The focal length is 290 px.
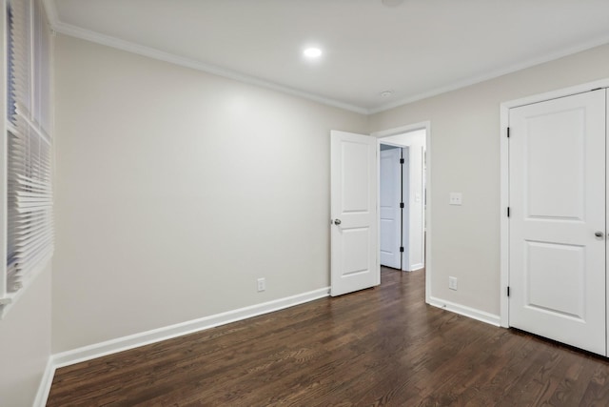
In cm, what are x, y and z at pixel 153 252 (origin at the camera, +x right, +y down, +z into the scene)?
(-128, 41, 250)

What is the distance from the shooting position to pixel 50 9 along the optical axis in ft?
6.25

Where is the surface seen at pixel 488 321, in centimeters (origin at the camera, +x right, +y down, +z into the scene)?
(181, 116, 289)

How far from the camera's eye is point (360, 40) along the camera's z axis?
232 centimetres

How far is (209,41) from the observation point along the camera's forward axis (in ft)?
7.69

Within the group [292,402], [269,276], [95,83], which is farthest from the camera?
[269,276]

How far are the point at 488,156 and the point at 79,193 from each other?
3596mm

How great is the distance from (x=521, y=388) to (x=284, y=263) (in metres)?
2.23

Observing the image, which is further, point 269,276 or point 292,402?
point 269,276

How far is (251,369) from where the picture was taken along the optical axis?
2.13 metres

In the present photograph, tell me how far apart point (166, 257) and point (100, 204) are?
26.3 inches

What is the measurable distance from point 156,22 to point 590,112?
3.36 metres

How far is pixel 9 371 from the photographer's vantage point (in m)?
1.24

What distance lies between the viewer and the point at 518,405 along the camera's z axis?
175 cm

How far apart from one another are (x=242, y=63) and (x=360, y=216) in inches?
89.5

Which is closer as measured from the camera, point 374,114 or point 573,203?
point 573,203

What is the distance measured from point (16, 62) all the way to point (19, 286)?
0.92 metres

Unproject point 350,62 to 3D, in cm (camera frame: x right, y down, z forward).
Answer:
(42, -129, 269)

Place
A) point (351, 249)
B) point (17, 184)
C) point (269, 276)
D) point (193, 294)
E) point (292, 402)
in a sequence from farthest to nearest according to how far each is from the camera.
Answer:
point (351, 249) → point (269, 276) → point (193, 294) → point (292, 402) → point (17, 184)

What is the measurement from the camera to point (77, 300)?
2.20 m

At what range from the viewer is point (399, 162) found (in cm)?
495

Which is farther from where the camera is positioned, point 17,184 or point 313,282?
point 313,282

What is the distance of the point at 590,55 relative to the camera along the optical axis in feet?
7.63
